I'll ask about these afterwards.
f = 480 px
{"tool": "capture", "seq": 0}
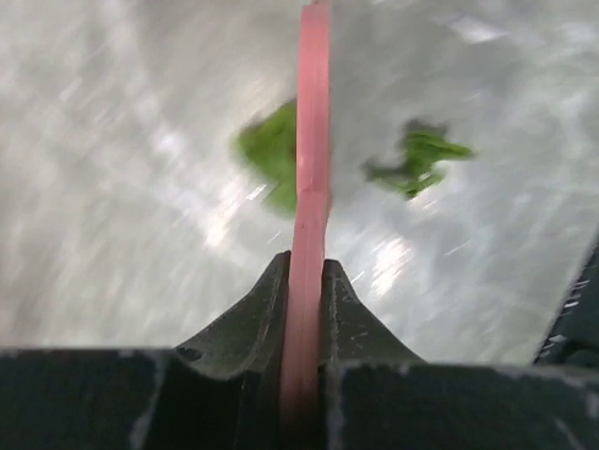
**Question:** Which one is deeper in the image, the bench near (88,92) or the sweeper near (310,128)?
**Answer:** The bench.

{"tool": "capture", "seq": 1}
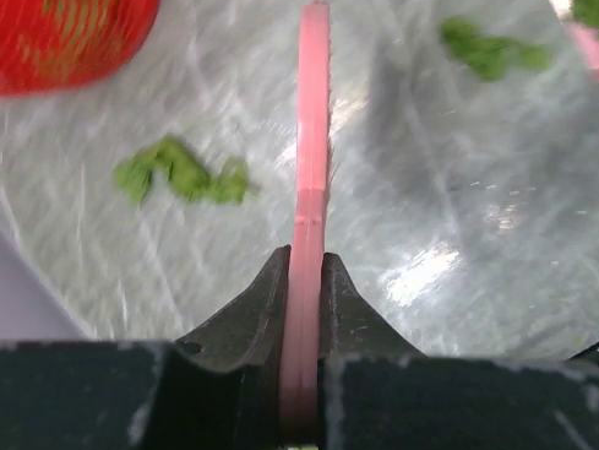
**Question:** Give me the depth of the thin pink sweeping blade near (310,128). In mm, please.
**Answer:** 148 mm.

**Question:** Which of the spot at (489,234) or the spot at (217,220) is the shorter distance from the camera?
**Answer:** The spot at (489,234).

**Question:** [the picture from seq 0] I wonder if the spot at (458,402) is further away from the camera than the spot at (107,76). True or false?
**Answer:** False.

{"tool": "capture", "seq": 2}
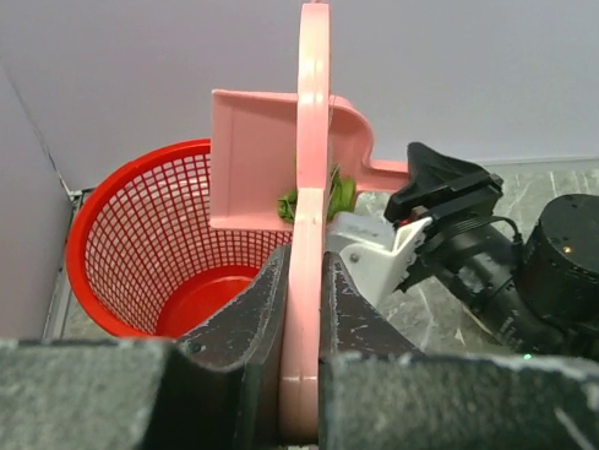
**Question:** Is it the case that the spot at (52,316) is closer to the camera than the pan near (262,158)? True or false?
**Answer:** False.

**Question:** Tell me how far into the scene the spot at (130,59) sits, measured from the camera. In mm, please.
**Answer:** 621 mm.

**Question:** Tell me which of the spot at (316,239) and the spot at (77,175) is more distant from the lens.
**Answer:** The spot at (77,175).

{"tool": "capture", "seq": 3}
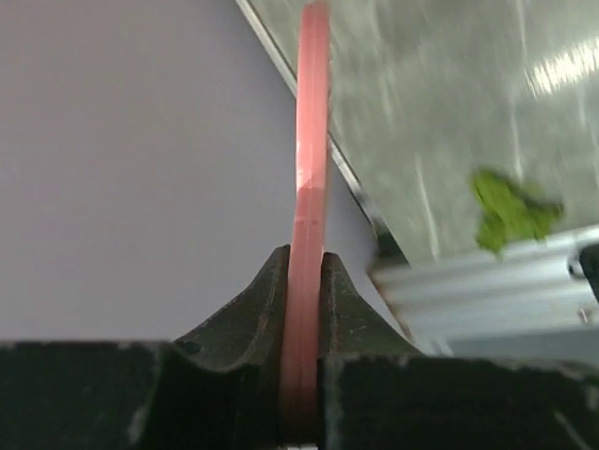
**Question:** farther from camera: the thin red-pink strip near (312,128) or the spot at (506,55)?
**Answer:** The spot at (506,55).

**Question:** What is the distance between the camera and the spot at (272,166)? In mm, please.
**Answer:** 423 mm.

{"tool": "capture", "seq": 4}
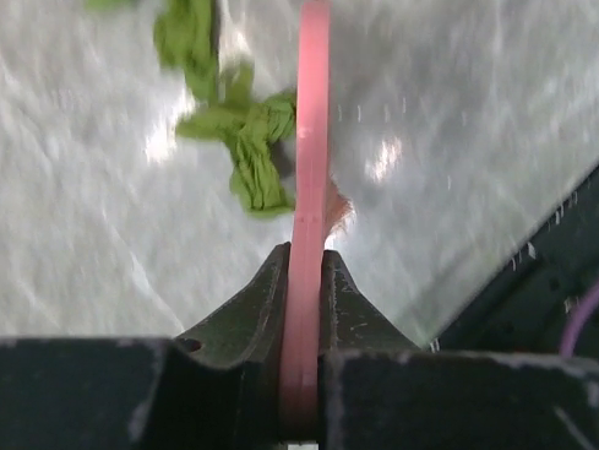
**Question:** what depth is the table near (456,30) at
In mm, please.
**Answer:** 248 mm.

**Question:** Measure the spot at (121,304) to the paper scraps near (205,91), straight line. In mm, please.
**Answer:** 144 mm.

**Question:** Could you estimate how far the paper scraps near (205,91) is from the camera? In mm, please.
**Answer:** 261 mm.

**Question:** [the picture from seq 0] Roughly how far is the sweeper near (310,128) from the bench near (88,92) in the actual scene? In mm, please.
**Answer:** 184 mm.

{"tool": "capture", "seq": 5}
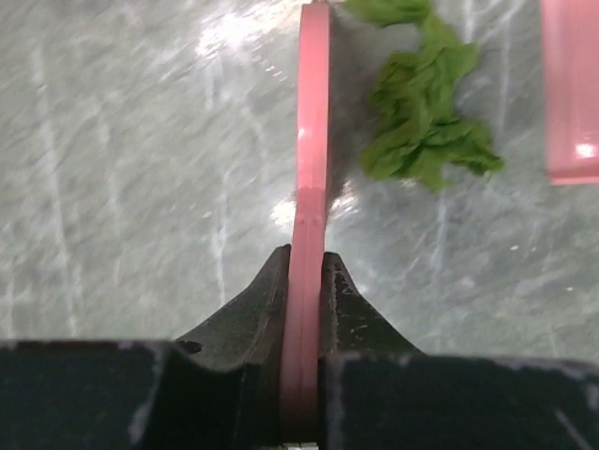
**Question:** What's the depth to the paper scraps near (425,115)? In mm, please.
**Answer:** 232 mm.

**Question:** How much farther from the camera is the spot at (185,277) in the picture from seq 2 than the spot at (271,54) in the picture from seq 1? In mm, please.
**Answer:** 319 mm.

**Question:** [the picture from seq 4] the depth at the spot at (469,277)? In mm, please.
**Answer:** 297 mm.

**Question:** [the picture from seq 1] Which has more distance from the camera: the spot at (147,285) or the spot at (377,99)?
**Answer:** The spot at (147,285).

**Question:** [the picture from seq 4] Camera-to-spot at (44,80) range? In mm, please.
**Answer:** 264 mm.

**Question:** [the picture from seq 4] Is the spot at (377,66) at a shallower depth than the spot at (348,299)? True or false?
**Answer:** False.

